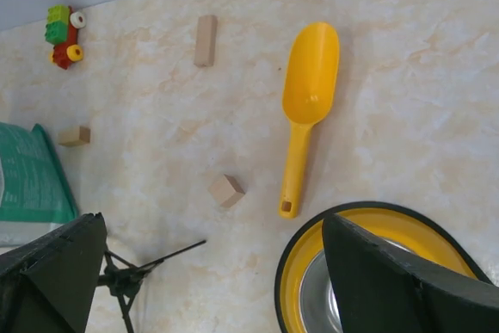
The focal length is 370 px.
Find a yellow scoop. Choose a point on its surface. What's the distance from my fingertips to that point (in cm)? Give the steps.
Where the fingertips would meet: pixel (210, 220), depth: about 14.9 cm
Yellow scoop: pixel (315, 50), depth: about 42.4 cm
Ahead = object depth - fingertip depth = 42.4 - 14.9 = 27.5 cm
Right of the fingertips: about 11.2 cm
Down from the fingertips: about -15.6 cm
Distance = sqrt(ahead^2 + right^2 + down^2) = sqrt(27.5^2 + 11.2^2 + (-15.6)^2) = 33.5 cm
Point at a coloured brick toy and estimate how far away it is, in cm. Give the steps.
Position in the image: (66, 20)
Edge pixels: (62, 68), (67, 6)
Size in pixels = sqrt((67 - 62)^2 + (68 - 6)^2) = 62 px
Actual size: about 11.1 cm
Depth = focal length * actual size / size in pixels = 370 * 11.1 / 62 = 66.2 cm
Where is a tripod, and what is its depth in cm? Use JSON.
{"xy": [122, 280], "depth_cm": 47.4}
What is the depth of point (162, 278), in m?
0.527
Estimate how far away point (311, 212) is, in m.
0.450
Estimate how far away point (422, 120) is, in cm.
41.2
